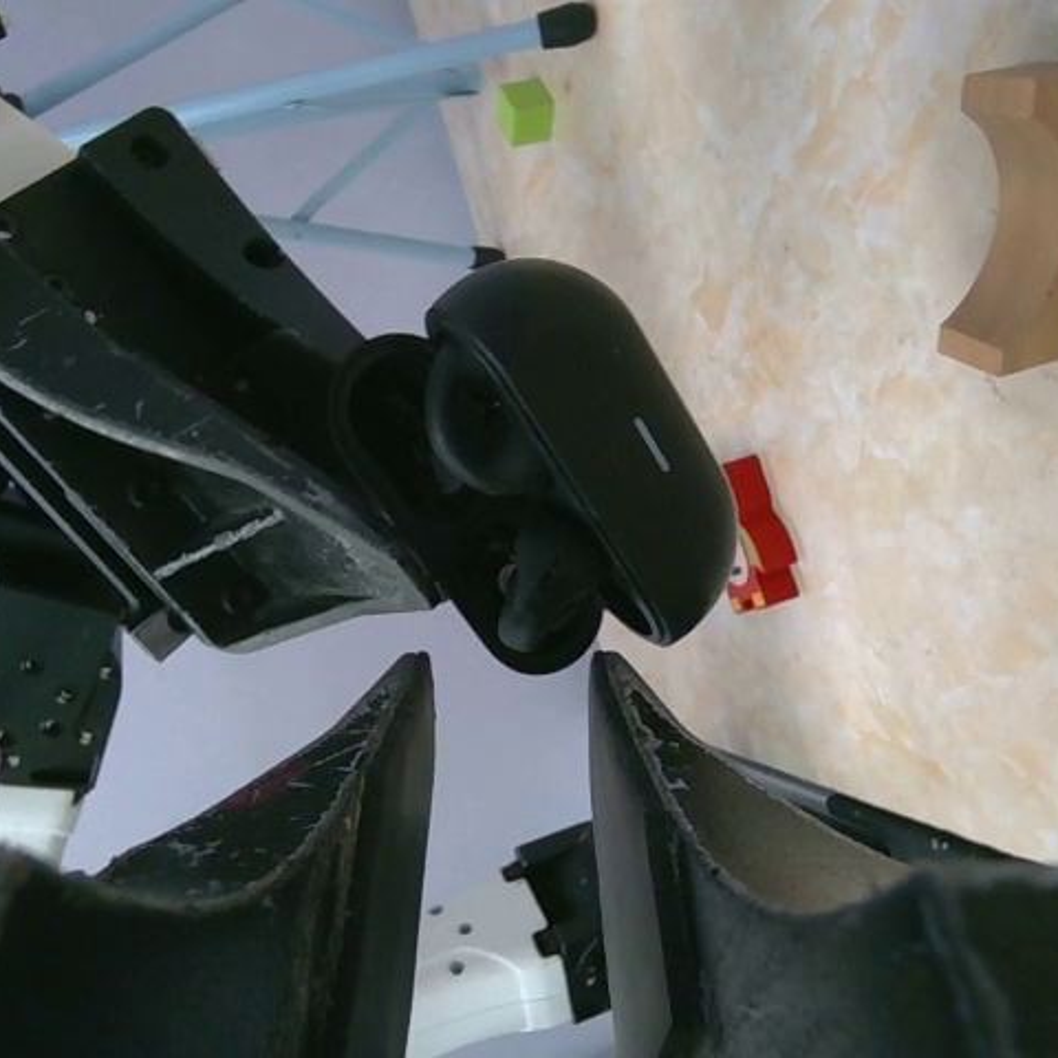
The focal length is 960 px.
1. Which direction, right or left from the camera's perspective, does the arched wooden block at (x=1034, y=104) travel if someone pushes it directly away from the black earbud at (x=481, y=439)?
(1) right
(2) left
(1)
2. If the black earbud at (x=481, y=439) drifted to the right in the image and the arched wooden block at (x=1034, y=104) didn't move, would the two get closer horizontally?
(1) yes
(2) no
(1)
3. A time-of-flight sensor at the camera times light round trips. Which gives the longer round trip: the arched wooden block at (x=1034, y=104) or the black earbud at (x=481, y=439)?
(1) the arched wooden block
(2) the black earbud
(1)
